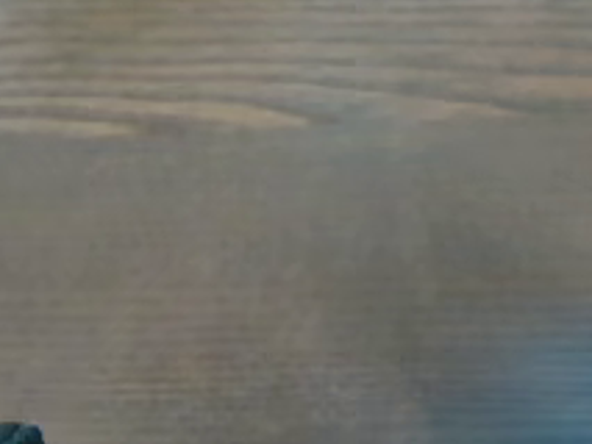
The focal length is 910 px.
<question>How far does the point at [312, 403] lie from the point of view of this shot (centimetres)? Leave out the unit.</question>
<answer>25.4</answer>
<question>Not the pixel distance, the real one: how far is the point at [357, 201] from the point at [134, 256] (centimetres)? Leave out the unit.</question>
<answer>7.2</answer>
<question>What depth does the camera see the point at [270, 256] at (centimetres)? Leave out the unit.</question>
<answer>28.9</answer>
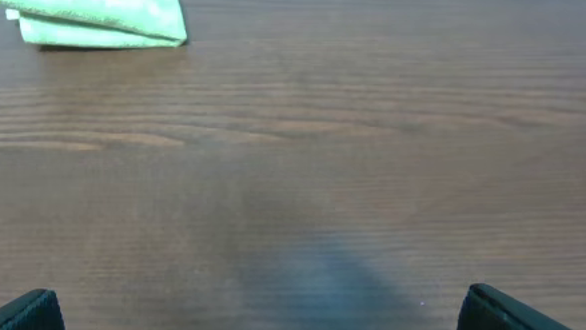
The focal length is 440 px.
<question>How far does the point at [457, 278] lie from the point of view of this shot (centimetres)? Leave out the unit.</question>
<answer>25.3</answer>
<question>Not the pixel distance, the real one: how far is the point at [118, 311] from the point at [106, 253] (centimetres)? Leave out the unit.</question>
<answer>3.9</answer>
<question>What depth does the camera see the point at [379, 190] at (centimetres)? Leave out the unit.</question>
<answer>29.5</answer>
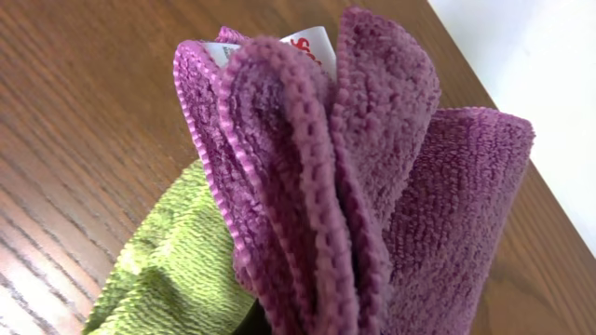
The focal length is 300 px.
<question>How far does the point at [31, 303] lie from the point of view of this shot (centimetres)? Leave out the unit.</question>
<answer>14.1</answer>
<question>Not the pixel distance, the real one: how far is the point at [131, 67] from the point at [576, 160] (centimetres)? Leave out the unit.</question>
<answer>33.3</answer>
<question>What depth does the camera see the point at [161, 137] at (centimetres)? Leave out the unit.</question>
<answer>16.3</answer>
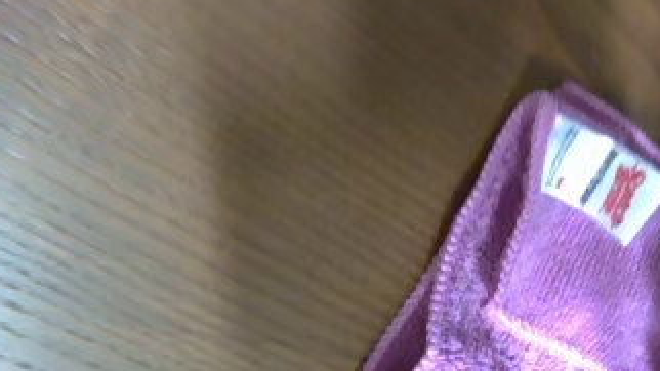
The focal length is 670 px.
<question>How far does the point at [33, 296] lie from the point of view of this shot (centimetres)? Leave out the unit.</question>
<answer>15.9</answer>
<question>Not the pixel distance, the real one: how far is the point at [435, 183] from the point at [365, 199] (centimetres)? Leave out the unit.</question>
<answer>2.1</answer>
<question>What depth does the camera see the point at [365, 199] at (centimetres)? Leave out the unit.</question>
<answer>17.7</answer>
